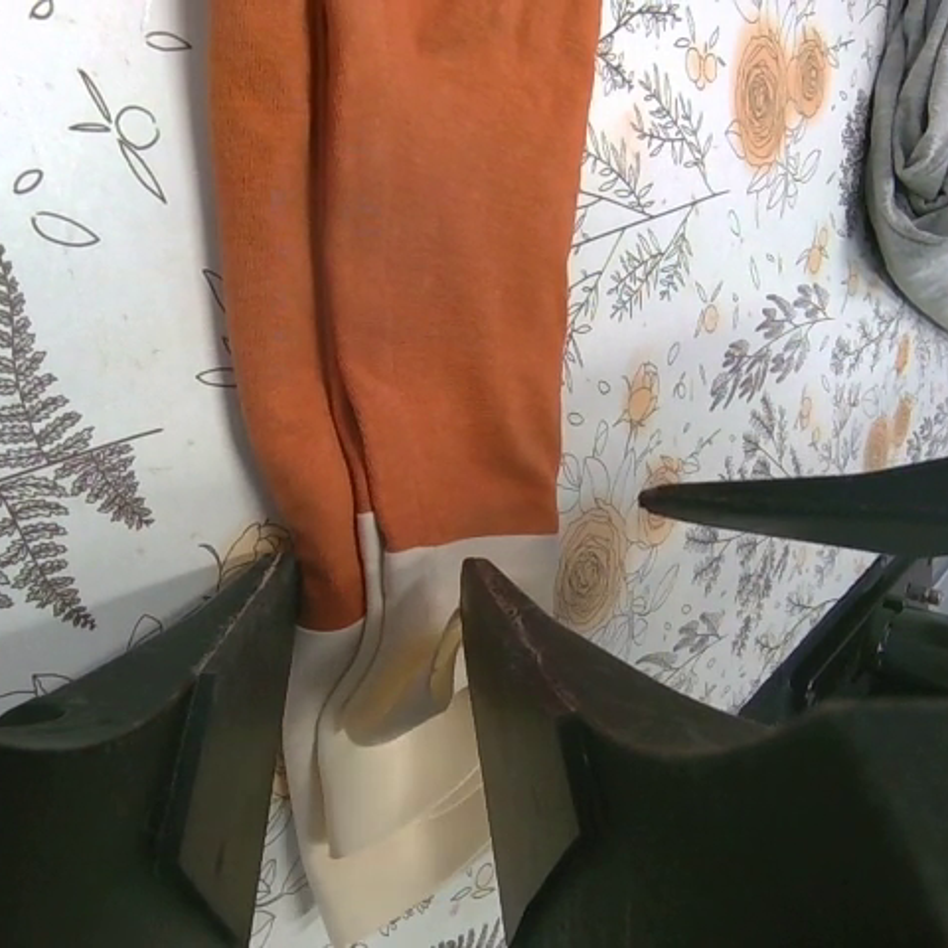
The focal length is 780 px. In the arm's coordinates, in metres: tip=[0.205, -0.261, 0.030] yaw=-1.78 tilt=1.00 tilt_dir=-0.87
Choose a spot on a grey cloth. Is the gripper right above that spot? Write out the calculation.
Grey cloth: at (947, 137)
Where the gripper would land: (368, 573)
Error right in the picture: about 0.280 m
Error up in the picture: about 0.129 m
Picture right, in the arm's axes = (cos(yaw), sin(yaw)) = (cos(-1.78), sin(-1.78)) = (-0.208, -0.978)
Picture up, in the arm's axes = (-sin(yaw), cos(yaw)) = (0.978, -0.208)
Move = error right * picture right + error up * picture up = 0.280 * (-0.208, -0.978) + 0.129 * (0.978, -0.208) = (0.068, -0.301) m
Goal = tip + move = (0.205, -0.261) + (0.068, -0.301) = (0.273, -0.562) m
Distance to move = sqrt(0.068^2 + (-0.301)^2) = 0.309 m
Lined up (within 0.02 m)? 0.309 >= 0.02, so no
